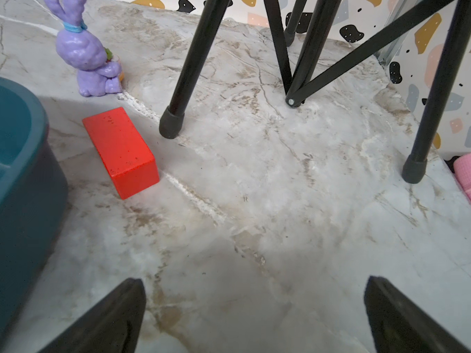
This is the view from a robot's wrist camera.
Q1. what length is the red block located at (125, 153)
Answer in mm. A rough figure will do. Number only.
A1. 62

Q2. the red block located at (125, 153) or the purple rabbit located at (79, 47) nearer to camera
A2. red block

